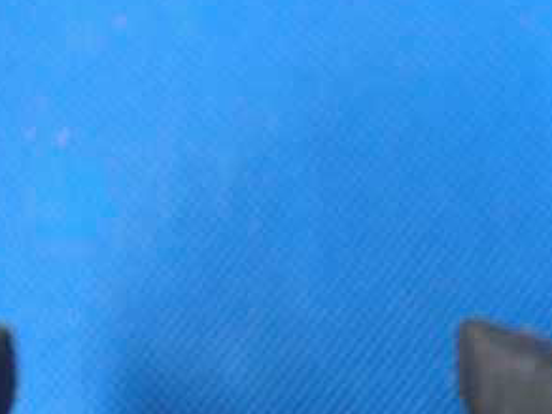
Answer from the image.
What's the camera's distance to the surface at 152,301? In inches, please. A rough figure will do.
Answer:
7 in.
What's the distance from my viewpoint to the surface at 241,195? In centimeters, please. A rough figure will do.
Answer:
19 cm.
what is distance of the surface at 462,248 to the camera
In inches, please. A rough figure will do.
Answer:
7 in.
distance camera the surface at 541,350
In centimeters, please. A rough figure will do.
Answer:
14 cm.
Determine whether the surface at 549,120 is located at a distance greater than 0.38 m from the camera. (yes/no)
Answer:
No.
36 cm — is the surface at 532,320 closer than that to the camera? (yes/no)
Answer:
Yes.
